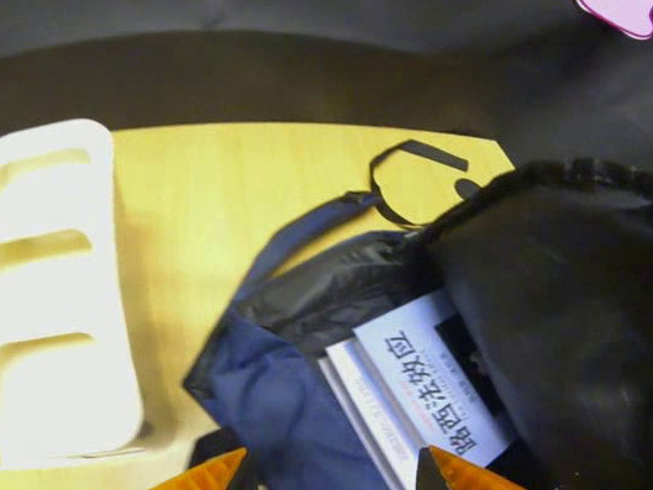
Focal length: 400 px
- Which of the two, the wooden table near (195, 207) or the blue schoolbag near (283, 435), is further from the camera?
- the wooden table
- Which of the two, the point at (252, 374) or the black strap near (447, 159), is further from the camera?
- the black strap near (447, 159)
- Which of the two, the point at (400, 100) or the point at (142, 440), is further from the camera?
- the point at (400, 100)
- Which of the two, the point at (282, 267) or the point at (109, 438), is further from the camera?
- the point at (282, 267)
